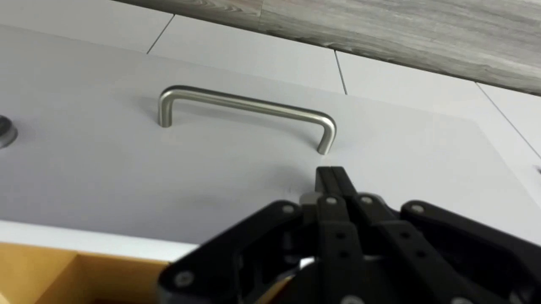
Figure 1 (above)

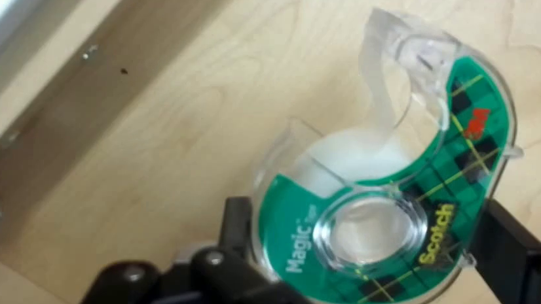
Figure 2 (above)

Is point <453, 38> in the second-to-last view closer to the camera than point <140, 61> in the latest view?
No.

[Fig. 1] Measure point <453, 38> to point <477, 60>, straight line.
Approximately 11.4 centimeters.

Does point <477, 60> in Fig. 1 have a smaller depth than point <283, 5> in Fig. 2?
No.

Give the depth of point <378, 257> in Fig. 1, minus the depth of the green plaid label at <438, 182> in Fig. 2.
-5.1 centimeters.

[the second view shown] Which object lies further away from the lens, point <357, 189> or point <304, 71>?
Point <304, 71>.

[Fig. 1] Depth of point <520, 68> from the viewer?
Approximately 91.3 centimeters.

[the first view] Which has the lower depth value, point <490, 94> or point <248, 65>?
Point <248, 65>.

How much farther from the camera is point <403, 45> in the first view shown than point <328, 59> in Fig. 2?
65.5 centimeters.

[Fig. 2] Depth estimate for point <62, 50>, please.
Approximately 12.0 centimeters.

